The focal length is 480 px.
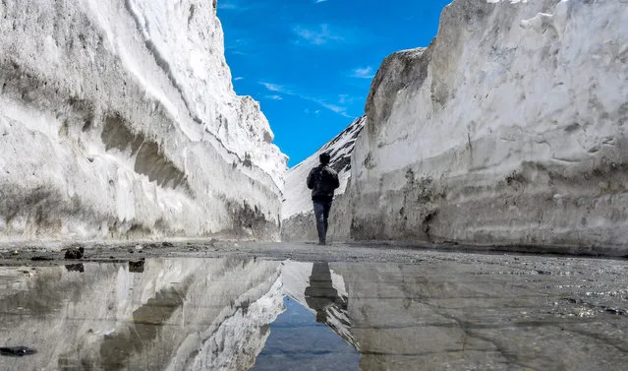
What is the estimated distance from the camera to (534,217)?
22.7 feet

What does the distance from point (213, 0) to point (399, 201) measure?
283 inches

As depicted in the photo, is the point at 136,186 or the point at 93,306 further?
the point at 136,186

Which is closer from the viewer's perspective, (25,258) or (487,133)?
(25,258)

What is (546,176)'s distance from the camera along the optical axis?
6777 millimetres

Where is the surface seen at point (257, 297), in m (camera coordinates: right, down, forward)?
(-0.23, 0.45, 1.94)

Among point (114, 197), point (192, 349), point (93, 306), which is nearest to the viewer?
point (192, 349)

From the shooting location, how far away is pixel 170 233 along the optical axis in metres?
7.40

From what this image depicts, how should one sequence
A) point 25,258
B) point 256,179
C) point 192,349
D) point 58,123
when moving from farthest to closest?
point 256,179 > point 58,123 > point 25,258 > point 192,349

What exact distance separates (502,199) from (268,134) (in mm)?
11416

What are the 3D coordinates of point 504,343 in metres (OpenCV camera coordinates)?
(0.47, 0.39, 1.18)

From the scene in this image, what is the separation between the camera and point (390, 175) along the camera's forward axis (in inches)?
529

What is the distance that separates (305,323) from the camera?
1.48m

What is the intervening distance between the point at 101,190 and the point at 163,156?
232cm

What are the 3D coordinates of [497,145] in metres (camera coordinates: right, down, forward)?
(3.08, -0.67, 8.03)

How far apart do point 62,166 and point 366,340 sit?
146 inches

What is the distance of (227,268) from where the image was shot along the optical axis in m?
3.08

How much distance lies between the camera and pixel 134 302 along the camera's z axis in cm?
162

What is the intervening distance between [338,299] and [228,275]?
983mm

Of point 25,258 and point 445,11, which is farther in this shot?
point 445,11

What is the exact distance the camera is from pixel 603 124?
579cm

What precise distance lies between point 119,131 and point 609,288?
5.14m

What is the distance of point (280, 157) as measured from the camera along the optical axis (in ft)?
67.7
